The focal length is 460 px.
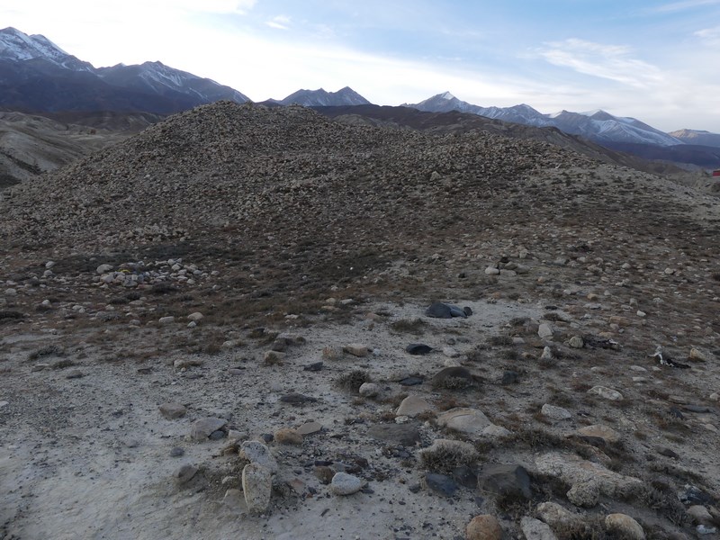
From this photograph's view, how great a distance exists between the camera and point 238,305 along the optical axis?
1078 centimetres

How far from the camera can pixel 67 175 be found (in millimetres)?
27266

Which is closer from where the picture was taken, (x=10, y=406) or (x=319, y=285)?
(x=10, y=406)

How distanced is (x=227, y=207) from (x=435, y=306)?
14.6 meters

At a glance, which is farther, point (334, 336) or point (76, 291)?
point (76, 291)

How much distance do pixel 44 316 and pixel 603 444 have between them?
10761mm

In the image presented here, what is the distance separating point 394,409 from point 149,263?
11.5 metres

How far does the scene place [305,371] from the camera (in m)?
7.13

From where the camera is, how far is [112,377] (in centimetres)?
705

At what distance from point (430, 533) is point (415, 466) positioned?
85 centimetres

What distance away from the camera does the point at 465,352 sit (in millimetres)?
7684

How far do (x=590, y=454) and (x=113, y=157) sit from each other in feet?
101

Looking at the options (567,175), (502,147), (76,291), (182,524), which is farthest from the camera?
(502,147)

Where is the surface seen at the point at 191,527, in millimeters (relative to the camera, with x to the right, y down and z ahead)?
(-1441, 2202, 3967)

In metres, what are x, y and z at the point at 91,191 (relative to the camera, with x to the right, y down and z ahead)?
(-14.14, -4.15, 24.45)

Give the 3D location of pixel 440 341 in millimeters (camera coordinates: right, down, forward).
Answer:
(1429, 1270, 8242)

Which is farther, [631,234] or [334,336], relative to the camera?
[631,234]

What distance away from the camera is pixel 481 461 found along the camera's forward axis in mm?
4750

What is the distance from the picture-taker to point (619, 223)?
1647 centimetres

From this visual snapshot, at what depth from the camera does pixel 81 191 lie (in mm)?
24625

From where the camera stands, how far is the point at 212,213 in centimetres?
2097

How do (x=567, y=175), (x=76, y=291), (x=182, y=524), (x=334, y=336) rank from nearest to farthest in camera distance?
(x=182, y=524) < (x=334, y=336) < (x=76, y=291) < (x=567, y=175)

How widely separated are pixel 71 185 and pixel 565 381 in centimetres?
2747
